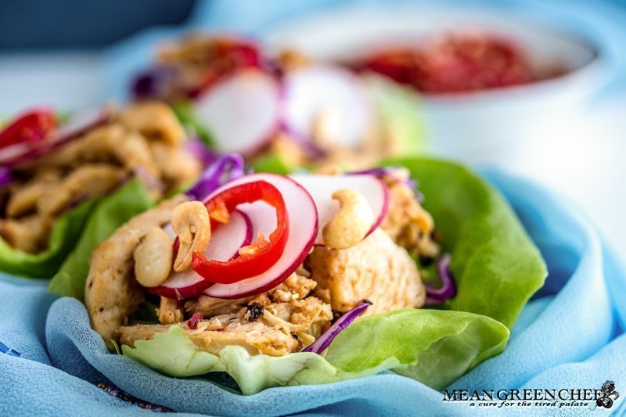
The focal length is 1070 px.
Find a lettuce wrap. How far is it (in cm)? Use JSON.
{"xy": [403, 333], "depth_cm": 34.7}
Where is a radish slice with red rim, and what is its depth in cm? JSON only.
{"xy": [294, 241], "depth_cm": 35.2}
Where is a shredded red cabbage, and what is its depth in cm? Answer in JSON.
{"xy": [393, 177], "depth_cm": 40.3}
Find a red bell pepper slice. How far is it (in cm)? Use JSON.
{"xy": [253, 251], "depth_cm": 34.1}
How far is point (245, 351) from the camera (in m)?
0.325
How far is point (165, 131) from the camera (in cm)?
49.4
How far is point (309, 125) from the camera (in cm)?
59.6
